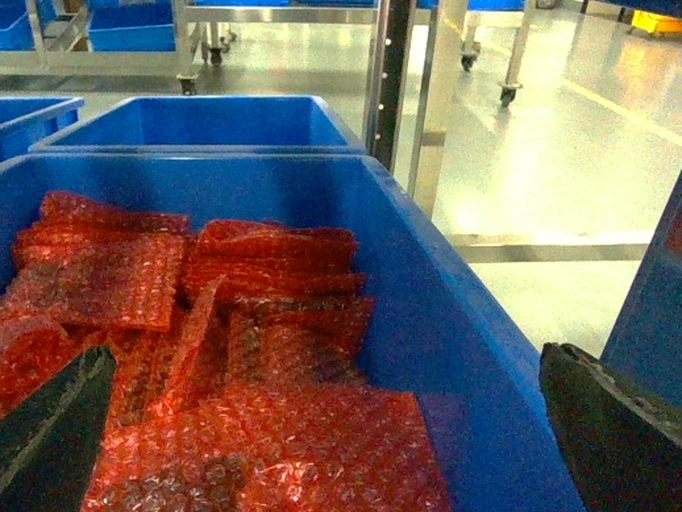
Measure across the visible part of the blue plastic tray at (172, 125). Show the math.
Real span ≈ 33.5 cm
Edge pixels: (77, 125), (345, 125)
Span in pixels = 345 − 77 = 268 px
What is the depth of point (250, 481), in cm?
22.7
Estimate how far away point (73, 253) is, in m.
0.441
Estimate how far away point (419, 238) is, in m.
0.309
